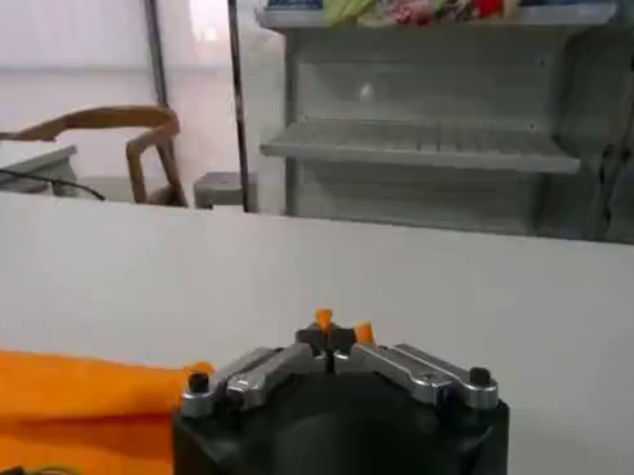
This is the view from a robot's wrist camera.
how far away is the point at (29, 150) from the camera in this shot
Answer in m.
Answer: Around 1.03 m.
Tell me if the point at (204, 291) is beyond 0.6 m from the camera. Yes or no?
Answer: No.
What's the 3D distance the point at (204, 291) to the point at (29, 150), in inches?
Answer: Around 34 in.
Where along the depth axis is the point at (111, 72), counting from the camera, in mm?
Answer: Around 2020 mm.
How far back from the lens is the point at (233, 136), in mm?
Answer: Around 1977 mm.
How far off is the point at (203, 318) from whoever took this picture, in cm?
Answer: Around 40 cm.
